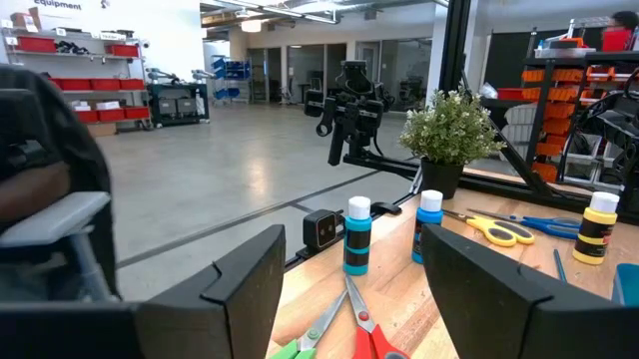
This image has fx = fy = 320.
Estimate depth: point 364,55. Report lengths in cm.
535.5 cm or so.

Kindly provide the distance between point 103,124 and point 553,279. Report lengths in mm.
It's about 5626 mm.

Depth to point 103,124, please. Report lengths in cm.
The camera is 462.1 cm from point 103,124.

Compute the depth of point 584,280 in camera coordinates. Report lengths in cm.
Its depth is about 39.0 cm.

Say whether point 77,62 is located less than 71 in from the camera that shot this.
nope

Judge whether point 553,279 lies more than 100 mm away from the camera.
nope

